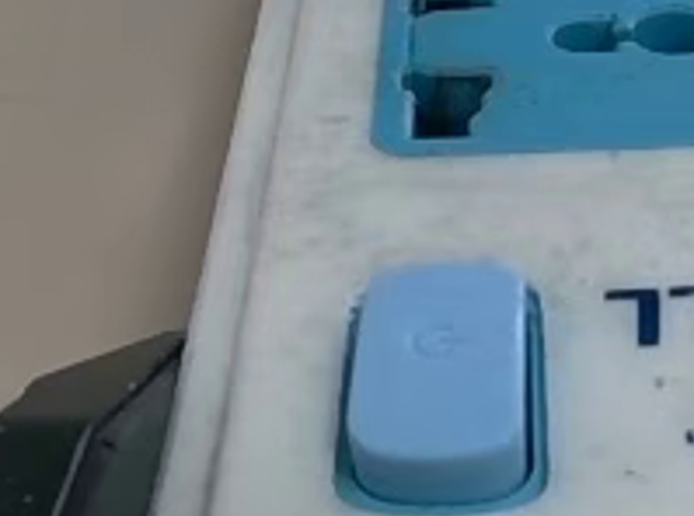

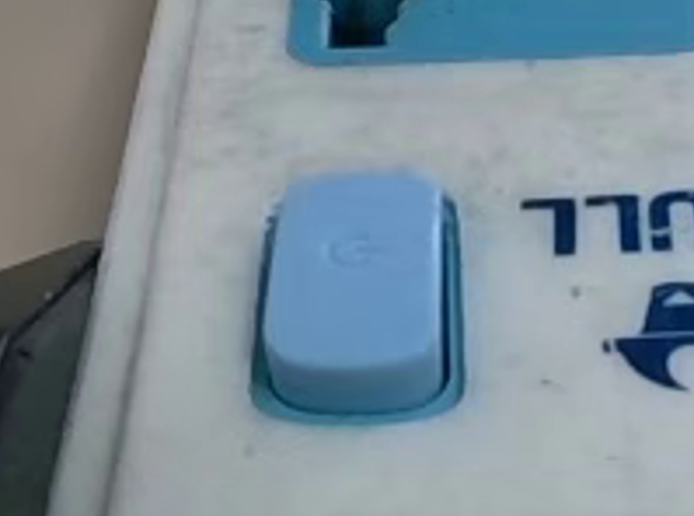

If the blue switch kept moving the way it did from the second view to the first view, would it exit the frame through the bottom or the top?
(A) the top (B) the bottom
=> (B)
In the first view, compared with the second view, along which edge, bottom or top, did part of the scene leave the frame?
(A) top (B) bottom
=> (B)
